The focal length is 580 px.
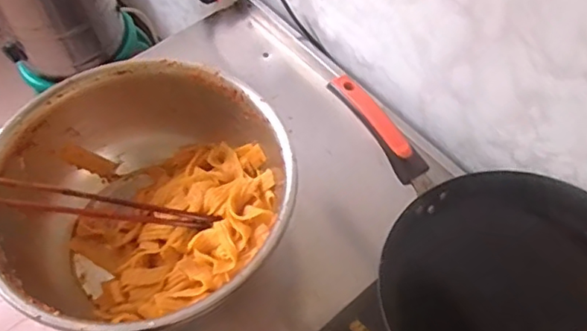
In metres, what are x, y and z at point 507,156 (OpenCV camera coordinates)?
(0.301, -0.013, 0.819)

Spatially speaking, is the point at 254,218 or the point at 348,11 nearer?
the point at 254,218

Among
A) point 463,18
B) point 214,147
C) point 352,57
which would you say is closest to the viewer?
point 463,18

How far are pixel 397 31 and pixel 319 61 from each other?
0.708 ft

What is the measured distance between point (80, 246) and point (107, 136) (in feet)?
0.556

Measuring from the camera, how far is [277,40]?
1.089 meters

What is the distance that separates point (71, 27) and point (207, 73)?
0.596 meters

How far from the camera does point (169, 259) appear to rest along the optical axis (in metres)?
0.806

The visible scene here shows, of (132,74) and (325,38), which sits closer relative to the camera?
(132,74)

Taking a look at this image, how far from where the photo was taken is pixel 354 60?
1.000m

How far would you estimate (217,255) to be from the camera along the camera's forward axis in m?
0.795

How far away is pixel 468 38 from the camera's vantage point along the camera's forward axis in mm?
746

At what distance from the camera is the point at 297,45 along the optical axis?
106.1cm

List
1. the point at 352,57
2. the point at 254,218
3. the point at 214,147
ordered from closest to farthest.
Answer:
the point at 254,218 < the point at 214,147 < the point at 352,57

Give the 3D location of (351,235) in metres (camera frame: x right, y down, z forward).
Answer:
(0.087, 0.105, 0.870)

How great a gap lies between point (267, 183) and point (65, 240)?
308 millimetres

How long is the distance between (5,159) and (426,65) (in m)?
0.585

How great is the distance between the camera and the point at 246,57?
1108 millimetres

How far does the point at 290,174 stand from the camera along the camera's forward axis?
0.724m

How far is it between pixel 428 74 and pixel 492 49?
13.0cm

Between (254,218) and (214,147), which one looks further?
(214,147)

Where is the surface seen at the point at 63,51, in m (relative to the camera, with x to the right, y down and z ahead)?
(-0.499, -0.246, 1.273)

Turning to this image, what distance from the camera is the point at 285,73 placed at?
106.8 cm
